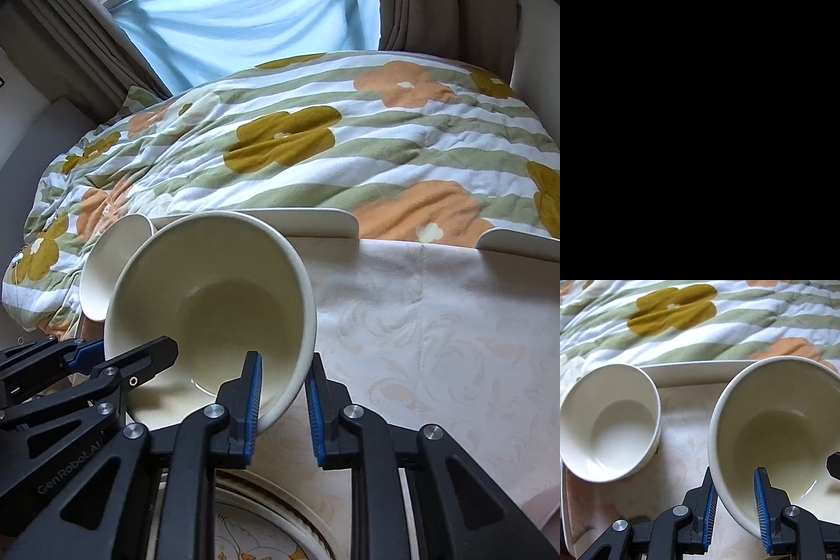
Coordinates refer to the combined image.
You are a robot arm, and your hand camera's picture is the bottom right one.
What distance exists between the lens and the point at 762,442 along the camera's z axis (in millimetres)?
139

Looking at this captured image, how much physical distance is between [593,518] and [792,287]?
2.864ft

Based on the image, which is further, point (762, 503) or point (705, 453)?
point (705, 453)

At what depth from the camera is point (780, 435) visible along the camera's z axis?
140mm

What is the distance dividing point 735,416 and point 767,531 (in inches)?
2.98

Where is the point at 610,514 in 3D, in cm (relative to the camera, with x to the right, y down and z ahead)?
(-9.7, 9.5, 17.8)

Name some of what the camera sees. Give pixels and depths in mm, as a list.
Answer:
- large cream bowl (788,431): 140 mm

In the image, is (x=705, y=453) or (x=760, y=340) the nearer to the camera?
(x=705, y=453)

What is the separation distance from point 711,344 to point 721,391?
0.919 ft

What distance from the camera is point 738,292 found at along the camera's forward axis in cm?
55.6

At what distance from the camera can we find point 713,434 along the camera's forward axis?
97mm

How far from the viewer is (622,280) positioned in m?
0.601

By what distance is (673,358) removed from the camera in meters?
0.434

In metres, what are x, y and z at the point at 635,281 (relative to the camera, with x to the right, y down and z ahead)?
(-0.274, -0.519, 0.608)

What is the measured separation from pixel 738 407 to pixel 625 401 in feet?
0.456

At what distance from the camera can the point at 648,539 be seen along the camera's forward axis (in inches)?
2.59

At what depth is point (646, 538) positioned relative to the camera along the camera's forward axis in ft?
0.217

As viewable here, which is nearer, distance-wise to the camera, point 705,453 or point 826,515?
point 826,515
